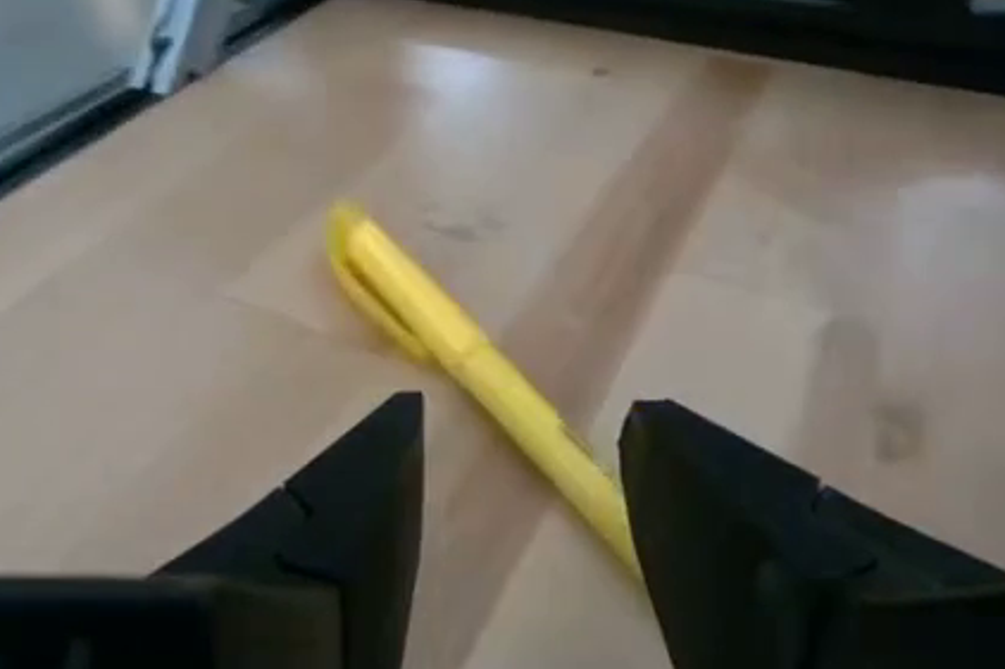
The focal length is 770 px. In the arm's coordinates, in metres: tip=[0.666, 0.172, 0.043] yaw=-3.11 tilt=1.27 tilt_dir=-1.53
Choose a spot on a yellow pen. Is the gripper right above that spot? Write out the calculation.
Yellow pen: pixel (389, 286)
Spot straight below the gripper: (518, 554)
Error right in the picture ≈ -0.024 m
Error up in the picture ≈ 0.059 m
Picture right, in the arm's axes = (cos(yaw), sin(yaw)) = (cos(-3.11), sin(-3.11)) = (-1.000, -0.032)
Picture up, in the arm's axes = (-sin(yaw), cos(yaw)) = (0.032, -1.000)
Move = error right × picture right + error up × picture up = -0.024 × (-1.000, -0.032) + 0.059 × (0.032, -1.000) = (0.026, -0.058) m
Goal = tip + move = (0.666, 0.172) + (0.026, -0.058) = (0.692, 0.114) m
Distance to move = √(0.026² + (-0.058)²) = 0.064 m
Lined up (within 0.02 m)? 0.064 ≥ 0.02, so no
